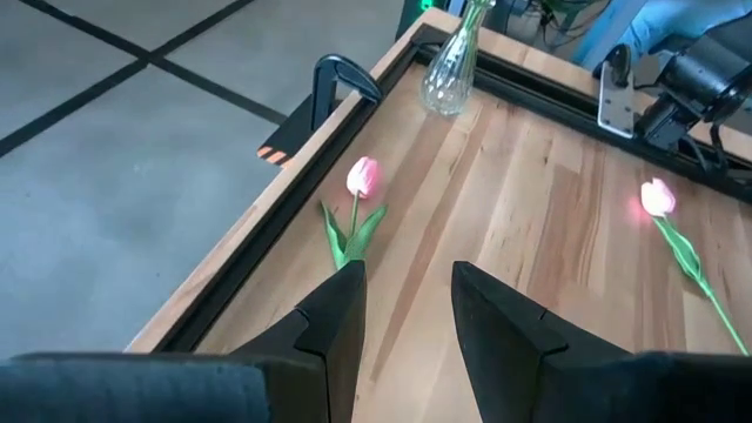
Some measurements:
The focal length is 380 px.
side shift to align with the black clamp at column 342, row 76 = left 5.7 cm
Up/down to aim the gripper at the black clamp at column 342, row 76 (camera frame) = up
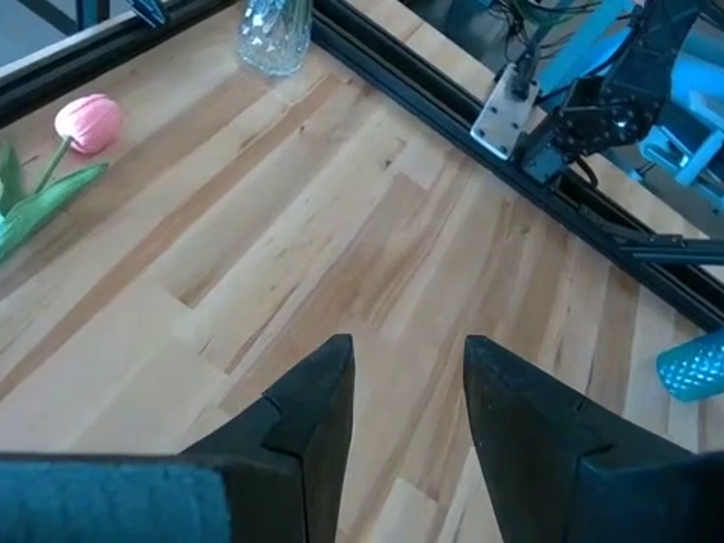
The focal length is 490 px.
side shift to align with the loose pink artificial tulip = left 20.9 cm
Up/down to aim the gripper at the loose pink artificial tulip (camera frame) = up
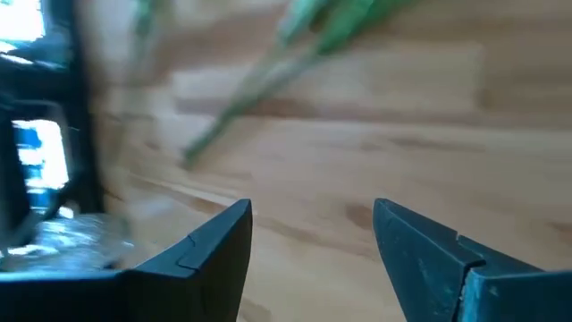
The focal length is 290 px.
side shift to align with the green stem at column 267, row 80 = left 3.1 cm
Up/down to aim the gripper at the green stem at column 267, row 80 (camera frame) = up
